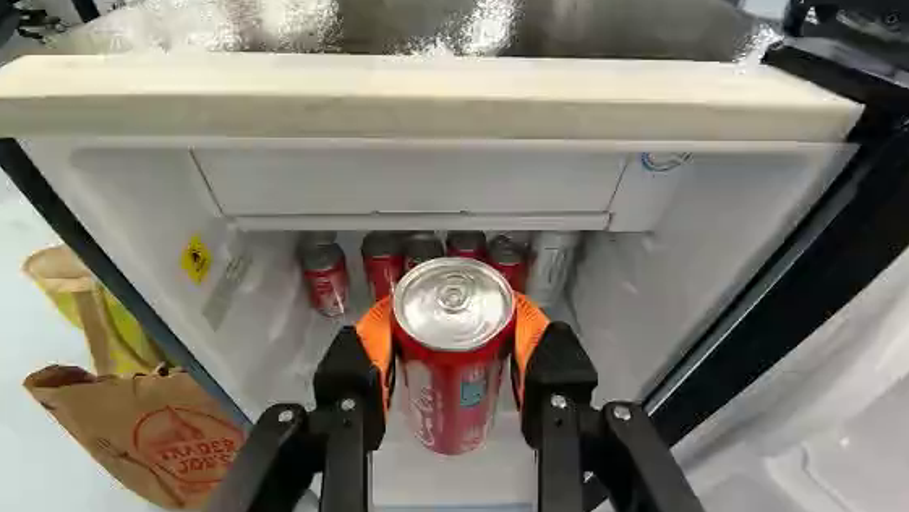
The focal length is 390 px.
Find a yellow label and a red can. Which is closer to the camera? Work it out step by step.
Yellow label: pixel (195, 255), depth ~ 30.1 cm
Red can: pixel (507, 255), depth ~ 51.2 cm
Depths: 30.1 < 51.2
Closer to the camera: yellow label
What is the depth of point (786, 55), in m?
0.208
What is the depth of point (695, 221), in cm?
30.1
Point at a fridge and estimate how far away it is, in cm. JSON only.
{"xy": [760, 287], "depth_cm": 25.9}
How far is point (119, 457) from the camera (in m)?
0.638
